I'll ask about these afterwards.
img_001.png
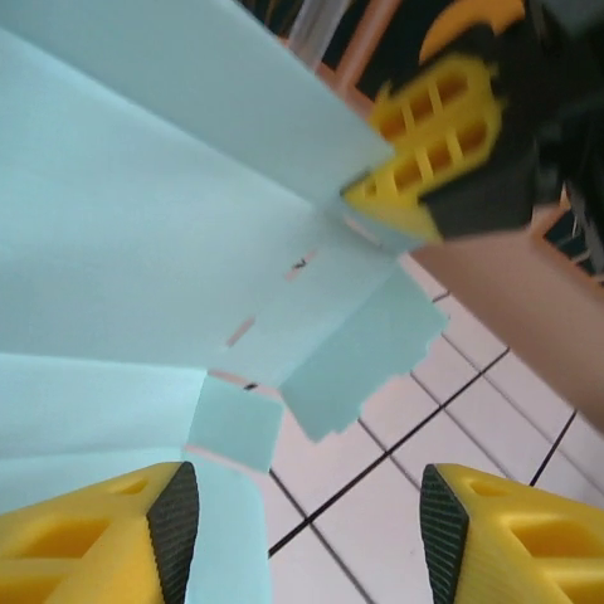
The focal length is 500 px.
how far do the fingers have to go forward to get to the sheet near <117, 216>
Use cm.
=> The gripper's remaining advance to be level with the sheet near <117, 216> is 7.9 cm.
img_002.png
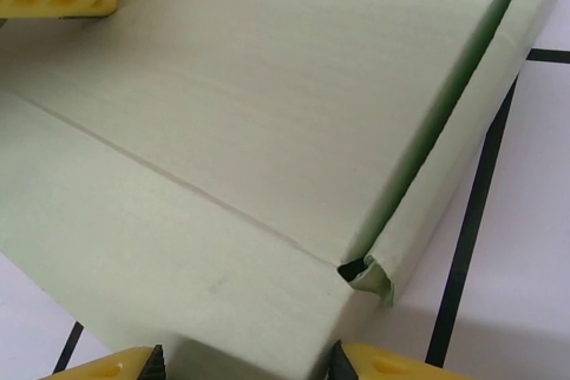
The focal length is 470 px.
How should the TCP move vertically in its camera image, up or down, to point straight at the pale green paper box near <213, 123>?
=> To be aimed dead at the pale green paper box near <213, 123>, I should move in my camera view up.
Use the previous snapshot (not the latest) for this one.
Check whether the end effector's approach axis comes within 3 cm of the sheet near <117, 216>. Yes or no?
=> no
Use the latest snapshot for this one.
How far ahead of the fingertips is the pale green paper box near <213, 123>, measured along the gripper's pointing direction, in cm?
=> The pale green paper box near <213, 123> lies ahead of the gripper tips, along the gripper axis, by 3.7 cm.
